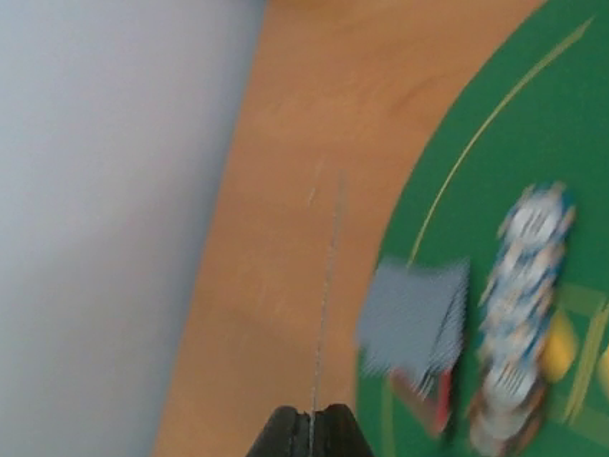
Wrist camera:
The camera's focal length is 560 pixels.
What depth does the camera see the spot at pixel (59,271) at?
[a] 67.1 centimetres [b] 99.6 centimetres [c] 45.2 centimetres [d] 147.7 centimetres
a
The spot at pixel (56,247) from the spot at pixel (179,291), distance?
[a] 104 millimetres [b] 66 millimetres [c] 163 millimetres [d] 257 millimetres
c
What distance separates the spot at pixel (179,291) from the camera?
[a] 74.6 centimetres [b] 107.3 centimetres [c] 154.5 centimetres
a
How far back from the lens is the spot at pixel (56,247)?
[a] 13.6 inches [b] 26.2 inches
b
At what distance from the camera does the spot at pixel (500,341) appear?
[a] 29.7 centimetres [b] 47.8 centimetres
a
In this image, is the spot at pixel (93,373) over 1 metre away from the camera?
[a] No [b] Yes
a
